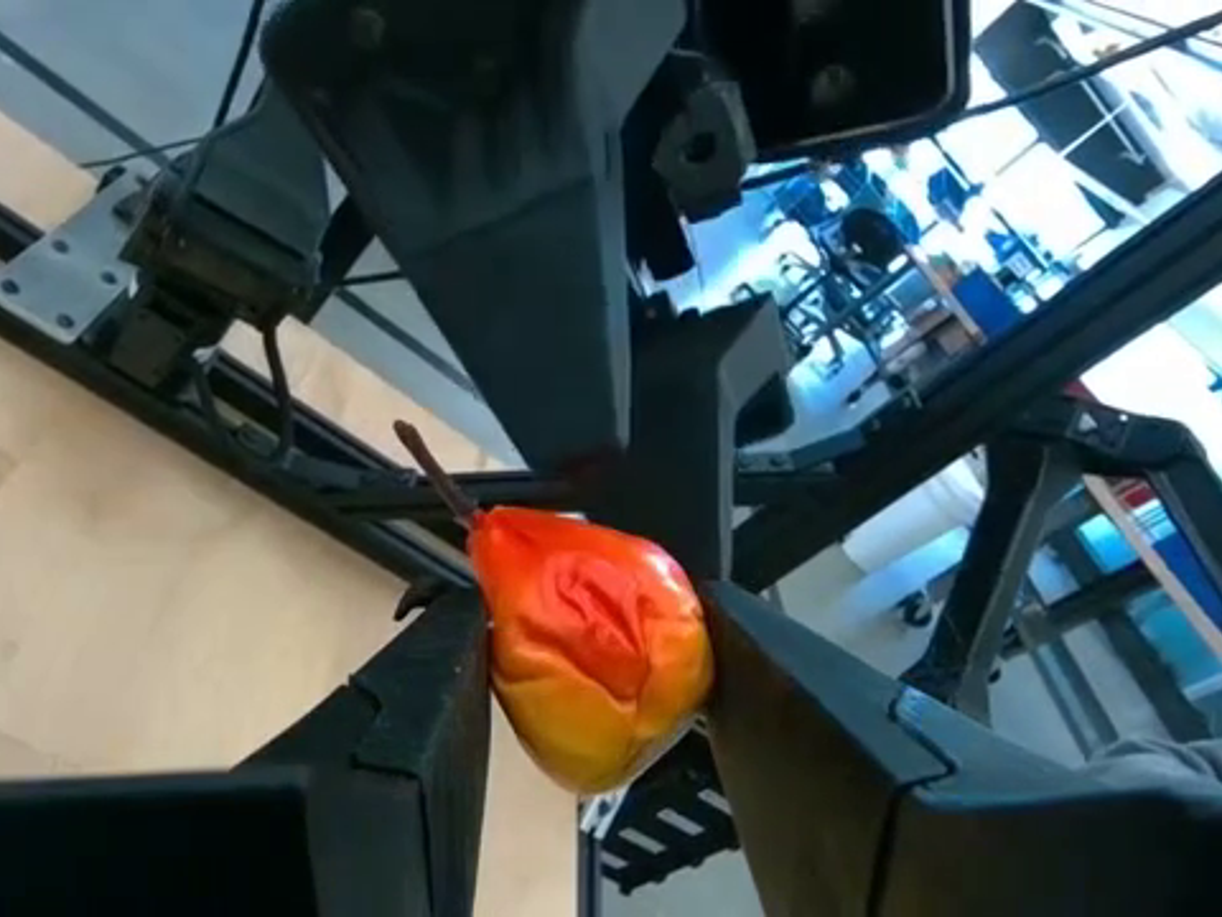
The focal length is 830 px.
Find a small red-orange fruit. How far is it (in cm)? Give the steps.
Position in the image: (586, 635)
Edges: (574, 516), (623, 784)
Apparent size = sqrt((623 - 574)^2 + (784 - 516)^2) = 272 px
Actual size: about 3.1 cm
Distance = focal length * actual size / apparent size = 830 * 3.1 / 272 = 9.5 cm
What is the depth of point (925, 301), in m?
4.685
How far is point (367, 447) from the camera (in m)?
0.557
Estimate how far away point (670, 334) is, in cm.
17.5
